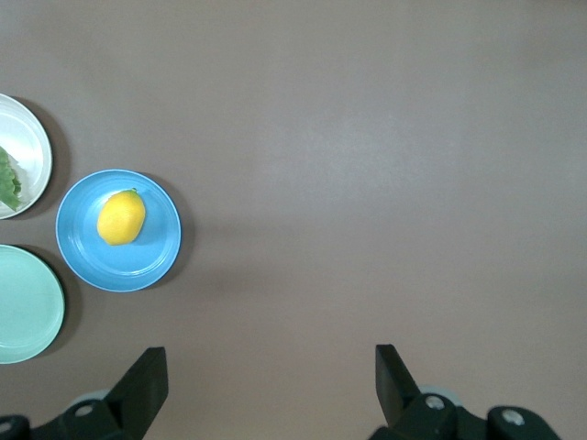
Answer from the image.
1. Suppose a robot must pull the pale mint-green plate @ (31,293), not push it, so it lines up with the image centre. Which side of the pale mint-green plate @ (31,293) should the gripper hold, left or right?
right
2. Of the two sideways gaps around the lemon, is the gap to the left border the larger one?
no
3. If you need the shorter item, which of the lemon or the blue plate @ (127,268) should you not choose?
the blue plate
4. Compared with the blue plate @ (127,268), is the lemon the object that calls for a wider grip from the robot hand?
no
